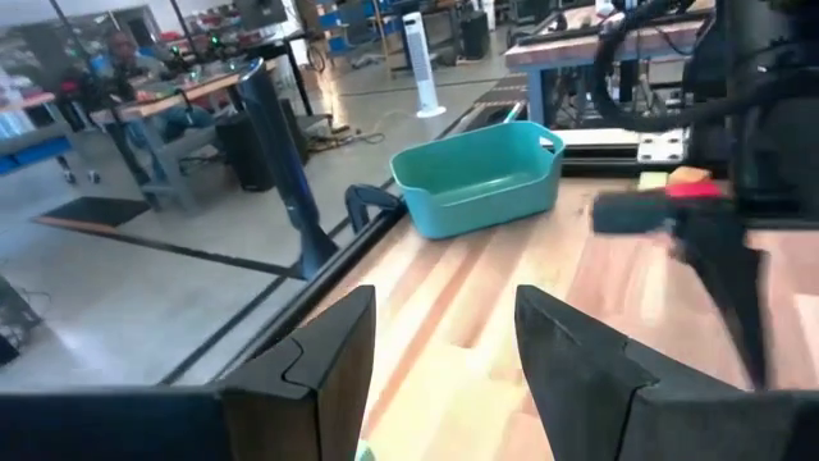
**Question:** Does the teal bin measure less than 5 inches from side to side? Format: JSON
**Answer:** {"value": false}

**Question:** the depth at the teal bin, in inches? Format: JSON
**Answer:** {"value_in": 23.7}

